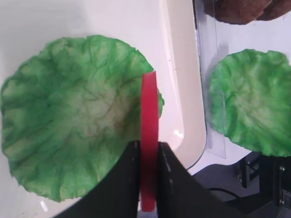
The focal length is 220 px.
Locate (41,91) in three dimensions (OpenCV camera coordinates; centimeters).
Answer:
(-6.5, -1.1, 14.1)

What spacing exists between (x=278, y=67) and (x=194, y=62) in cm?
7.5

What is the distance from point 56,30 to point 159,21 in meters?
0.087

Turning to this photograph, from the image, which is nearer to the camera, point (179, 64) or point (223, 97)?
point (179, 64)

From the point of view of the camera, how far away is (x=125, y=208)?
64mm

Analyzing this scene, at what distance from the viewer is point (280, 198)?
1.325 ft

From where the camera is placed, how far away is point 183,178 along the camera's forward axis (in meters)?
0.082

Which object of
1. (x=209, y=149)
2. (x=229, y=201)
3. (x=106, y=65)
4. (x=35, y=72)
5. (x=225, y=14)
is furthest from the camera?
(x=229, y=201)

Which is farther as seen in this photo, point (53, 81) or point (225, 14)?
point (225, 14)

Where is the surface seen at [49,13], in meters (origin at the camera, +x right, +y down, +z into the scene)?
(-0.065, -0.065, 0.151)

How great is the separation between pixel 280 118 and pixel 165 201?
19.1 centimetres

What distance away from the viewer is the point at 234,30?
258mm

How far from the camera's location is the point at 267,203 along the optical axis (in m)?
0.401

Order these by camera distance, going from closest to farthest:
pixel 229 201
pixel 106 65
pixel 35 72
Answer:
1. pixel 35 72
2. pixel 106 65
3. pixel 229 201

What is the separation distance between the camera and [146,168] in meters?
0.108

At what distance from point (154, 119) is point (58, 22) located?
0.335ft

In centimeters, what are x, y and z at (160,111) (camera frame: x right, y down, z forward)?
(1.3, 0.2, 19.1)

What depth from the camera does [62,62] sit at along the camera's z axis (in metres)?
0.143

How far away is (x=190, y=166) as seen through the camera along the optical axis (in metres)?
0.231

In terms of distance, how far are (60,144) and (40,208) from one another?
0.063 metres

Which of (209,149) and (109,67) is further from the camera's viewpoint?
(209,149)

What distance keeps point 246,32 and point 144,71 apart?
167mm

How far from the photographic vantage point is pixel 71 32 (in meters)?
0.161
